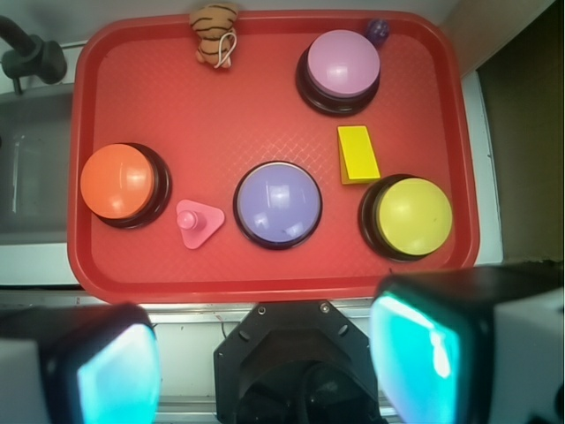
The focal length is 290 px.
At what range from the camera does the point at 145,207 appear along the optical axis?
267 mm

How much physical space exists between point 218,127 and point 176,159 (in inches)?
2.16

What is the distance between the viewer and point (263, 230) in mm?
258

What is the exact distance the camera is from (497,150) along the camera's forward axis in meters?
0.31

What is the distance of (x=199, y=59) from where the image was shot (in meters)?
0.31

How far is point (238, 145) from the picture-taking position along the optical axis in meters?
0.30

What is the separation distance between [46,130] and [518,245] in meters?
0.52

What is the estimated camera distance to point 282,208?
25.9 centimetres

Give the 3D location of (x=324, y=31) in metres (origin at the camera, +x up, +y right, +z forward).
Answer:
(0.206, 0.063, 0.315)

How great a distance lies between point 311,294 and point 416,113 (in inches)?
8.82

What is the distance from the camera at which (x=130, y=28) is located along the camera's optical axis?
300 mm

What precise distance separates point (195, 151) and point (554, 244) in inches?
13.97

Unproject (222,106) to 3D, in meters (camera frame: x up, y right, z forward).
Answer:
(0.115, -0.049, 0.304)

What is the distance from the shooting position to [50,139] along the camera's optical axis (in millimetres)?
305

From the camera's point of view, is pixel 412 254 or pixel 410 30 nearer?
pixel 412 254

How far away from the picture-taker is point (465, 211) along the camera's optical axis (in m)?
0.29

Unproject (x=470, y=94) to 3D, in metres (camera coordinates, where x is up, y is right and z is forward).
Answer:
(0.141, 0.235, 0.320)

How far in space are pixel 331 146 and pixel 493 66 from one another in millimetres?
207

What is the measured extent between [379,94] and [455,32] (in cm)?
11.7

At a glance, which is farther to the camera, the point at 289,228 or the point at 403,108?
the point at 403,108

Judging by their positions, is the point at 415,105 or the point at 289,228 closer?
the point at 289,228
